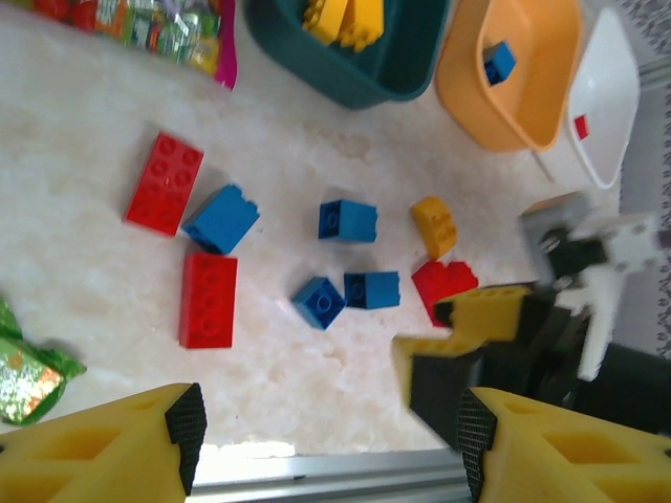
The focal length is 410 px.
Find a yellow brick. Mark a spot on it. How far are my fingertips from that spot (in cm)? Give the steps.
Where the fingertips would meet: at (332, 405), depth ≈ 9.4 cm
Yellow brick: at (432, 215), depth ≈ 41.8 cm
Ahead = object depth - fingertip depth = 41.8 - 9.4 = 32.4 cm
Right of the fingertips ≈ 10.4 cm
Down from the fingertips ≈ -7.4 cm
Distance = √(ahead² + right² + down²) = √(32.4² + 10.4² + (-7.4)²) = 34.8 cm
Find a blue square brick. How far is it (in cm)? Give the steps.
Pixel: (348, 220)
Edges: (320, 218), (375, 222)
Span in the image = √((375 - 320)² + (222 - 218)²) = 55 px
Actual span ≈ 4.8 cm
Depth = focal length × actual span / span in the image = 410 × 4.8 / 55 = 35.8 cm
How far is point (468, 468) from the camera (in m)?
0.09
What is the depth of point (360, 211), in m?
0.35
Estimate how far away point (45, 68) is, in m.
0.25
